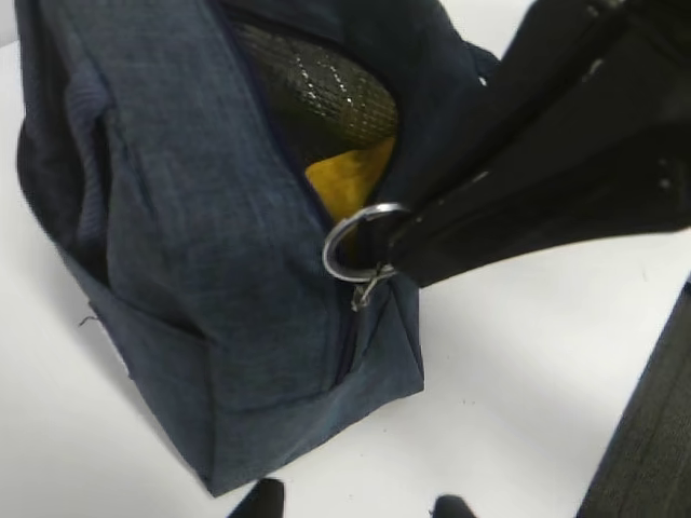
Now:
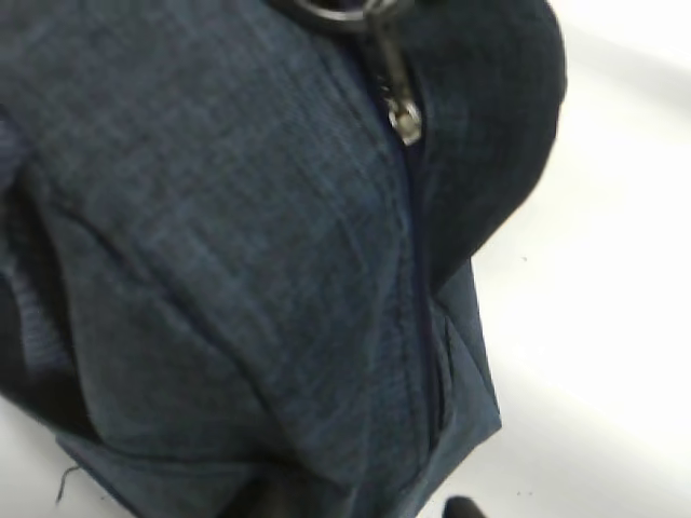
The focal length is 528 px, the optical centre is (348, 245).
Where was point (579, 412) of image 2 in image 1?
[558, 331]
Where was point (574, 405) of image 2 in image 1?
[555, 325]
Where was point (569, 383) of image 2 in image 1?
[553, 307]
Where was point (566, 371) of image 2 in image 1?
[551, 297]
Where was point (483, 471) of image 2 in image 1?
[465, 365]
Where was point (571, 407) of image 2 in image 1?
[551, 326]
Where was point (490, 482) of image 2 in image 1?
[470, 374]
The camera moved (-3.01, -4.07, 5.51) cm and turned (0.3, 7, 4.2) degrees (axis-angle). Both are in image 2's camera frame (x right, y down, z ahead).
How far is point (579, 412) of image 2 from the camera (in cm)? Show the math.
In image 1: (558, 331)
Lens distortion: small
With the camera's turn undone = (558, 331) rotated by (-0.3, -7, -4.2) degrees = (492, 318)
Disparity in y = 318 - 412 = -94 px
Pixels from centre = 318 - 245 = 73 px
Depth = (focal length * move down - pixels from centre * move ahead) / disparity = (528 * (-4.07) - 73 * 5.51) / (-94) = (-2148.96 - 402.23) / (-94) = -2551.19 / (-94) = 27.1 cm
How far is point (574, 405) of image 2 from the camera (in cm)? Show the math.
In image 1: (555, 325)
Lens distortion: small
With the camera's turn undone = (555, 325) rotated by (-0.3, -7, -4.2) degrees = (489, 312)
Disparity in y = 312 - 405 = -93 px
Pixels from centre = 312 - 245 = 67 px
Depth = (focal length * move down - pixels from centre * move ahead) / disparity = (528 * (-4.07) - 67 * 5.51) / (-93) = (-2148.96 - 369.17) / (-93) = -2518.13 / (-93) = 27.1 cm
